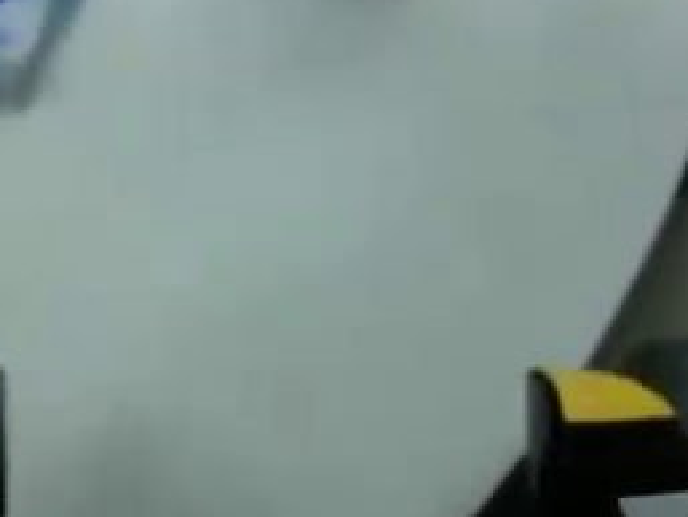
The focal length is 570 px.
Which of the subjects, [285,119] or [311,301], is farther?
[285,119]

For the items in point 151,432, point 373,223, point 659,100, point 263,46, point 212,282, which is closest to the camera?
point 151,432

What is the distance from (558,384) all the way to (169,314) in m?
0.12

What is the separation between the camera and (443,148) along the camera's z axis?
22.4 cm

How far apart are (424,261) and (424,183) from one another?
0.105 ft

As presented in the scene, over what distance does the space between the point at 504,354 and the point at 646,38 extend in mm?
234

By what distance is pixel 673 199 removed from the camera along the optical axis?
246mm

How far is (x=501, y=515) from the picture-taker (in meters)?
0.17

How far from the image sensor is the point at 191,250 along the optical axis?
0.18 metres

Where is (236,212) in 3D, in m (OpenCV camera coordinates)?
(-0.037, -0.015, 0.192)

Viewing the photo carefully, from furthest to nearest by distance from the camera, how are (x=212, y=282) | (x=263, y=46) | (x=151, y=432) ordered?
(x=263, y=46), (x=212, y=282), (x=151, y=432)

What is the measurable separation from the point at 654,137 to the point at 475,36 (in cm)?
11.0

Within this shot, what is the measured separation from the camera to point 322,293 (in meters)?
0.19

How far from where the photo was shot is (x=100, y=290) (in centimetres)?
17.0

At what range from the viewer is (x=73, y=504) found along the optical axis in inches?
5.59

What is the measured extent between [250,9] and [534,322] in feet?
0.58

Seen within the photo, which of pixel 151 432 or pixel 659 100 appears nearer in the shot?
pixel 151 432

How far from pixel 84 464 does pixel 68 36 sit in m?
0.17

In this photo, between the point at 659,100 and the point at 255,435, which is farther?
the point at 659,100

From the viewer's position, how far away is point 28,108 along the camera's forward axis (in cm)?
18.7

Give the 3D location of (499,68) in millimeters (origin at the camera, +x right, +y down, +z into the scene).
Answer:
(76, -87, 253)

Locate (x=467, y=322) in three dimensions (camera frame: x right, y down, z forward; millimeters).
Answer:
(43, 23, 196)

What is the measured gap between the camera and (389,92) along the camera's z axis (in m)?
0.23
